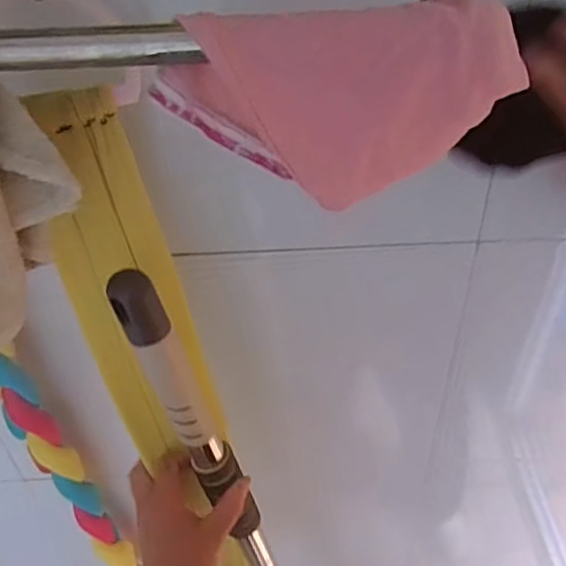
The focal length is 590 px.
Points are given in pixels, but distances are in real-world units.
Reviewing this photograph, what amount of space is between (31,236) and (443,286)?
1380 mm

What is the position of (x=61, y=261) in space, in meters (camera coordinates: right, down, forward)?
(-0.145, -0.013, 0.388)

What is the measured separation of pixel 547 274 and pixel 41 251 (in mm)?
1408

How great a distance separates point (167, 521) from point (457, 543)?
1.121 meters

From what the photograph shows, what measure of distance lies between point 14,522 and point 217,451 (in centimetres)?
82.5

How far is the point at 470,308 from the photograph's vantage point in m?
1.580

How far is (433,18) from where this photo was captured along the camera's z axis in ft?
0.770

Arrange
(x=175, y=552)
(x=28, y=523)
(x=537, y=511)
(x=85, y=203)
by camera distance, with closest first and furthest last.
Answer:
(x=85, y=203), (x=175, y=552), (x=28, y=523), (x=537, y=511)

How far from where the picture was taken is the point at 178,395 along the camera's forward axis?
0.405 m

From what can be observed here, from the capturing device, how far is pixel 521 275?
4.926 feet

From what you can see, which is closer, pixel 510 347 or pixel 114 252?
pixel 114 252

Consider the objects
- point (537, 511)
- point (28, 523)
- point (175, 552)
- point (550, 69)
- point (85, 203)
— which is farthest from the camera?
point (537, 511)

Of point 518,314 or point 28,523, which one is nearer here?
point 28,523

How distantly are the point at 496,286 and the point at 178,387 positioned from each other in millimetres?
1302

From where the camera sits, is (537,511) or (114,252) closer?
(114,252)

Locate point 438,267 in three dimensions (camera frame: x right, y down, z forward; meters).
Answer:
(0.411, -0.039, 1.550)

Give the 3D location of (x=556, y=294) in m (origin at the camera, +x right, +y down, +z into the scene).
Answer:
(0.692, 0.032, 1.486)

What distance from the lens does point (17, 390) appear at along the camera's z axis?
48.7cm

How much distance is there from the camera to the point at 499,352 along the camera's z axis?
5.222 feet

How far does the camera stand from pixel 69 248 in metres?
0.384

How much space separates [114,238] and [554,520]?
152.4 centimetres

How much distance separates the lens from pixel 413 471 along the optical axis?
4.568 feet

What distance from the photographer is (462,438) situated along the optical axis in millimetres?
1467
